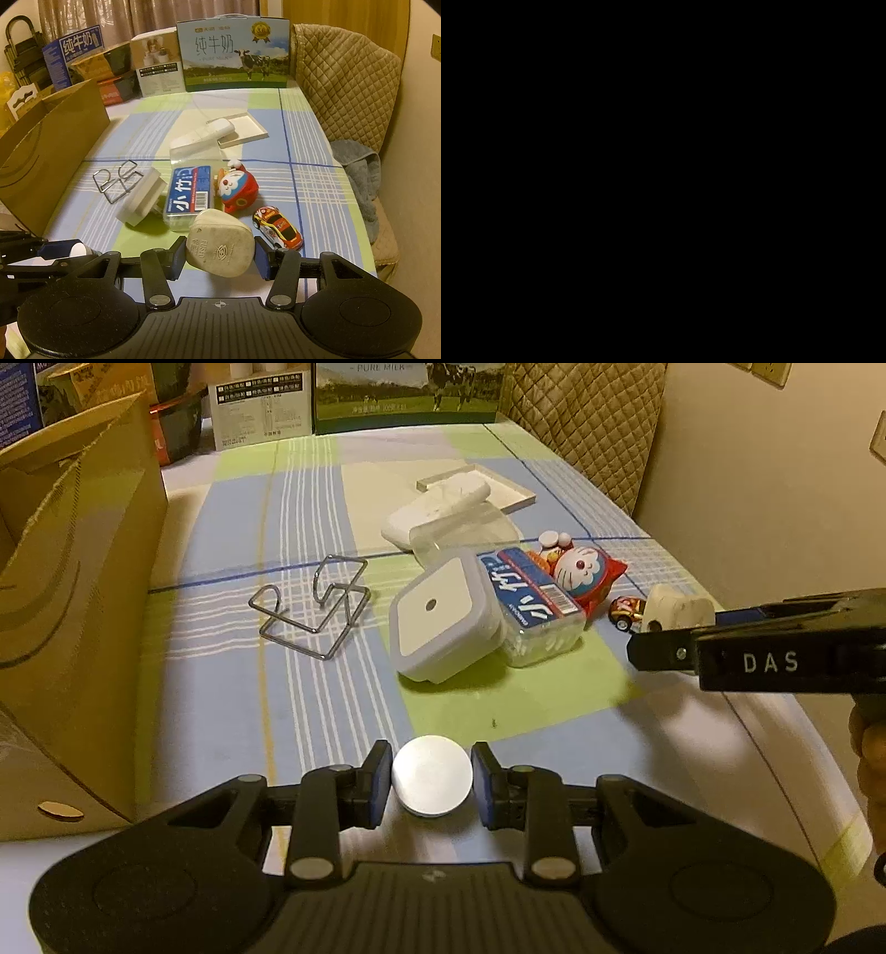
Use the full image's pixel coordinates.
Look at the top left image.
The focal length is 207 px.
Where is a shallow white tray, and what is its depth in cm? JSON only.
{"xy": [248, 133], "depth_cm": 35.6}
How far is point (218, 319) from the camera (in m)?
0.050
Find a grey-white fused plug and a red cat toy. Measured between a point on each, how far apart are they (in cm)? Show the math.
Grey-white fused plug: at (219, 246), depth ≈ 12.6 cm
Red cat toy: at (237, 190), depth ≈ 22.0 cm
Offset in the image plane ≈ 4.0 cm
Depth offset = 22.0 - 12.6 = 9.4 cm
Straight-line distance = √(offset in the image plane² + depth offset²) = √(4.0² + 9.4²) = 10.2 cm
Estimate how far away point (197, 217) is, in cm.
13.5
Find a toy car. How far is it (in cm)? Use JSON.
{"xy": [277, 227], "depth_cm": 20.4}
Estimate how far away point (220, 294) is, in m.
0.182
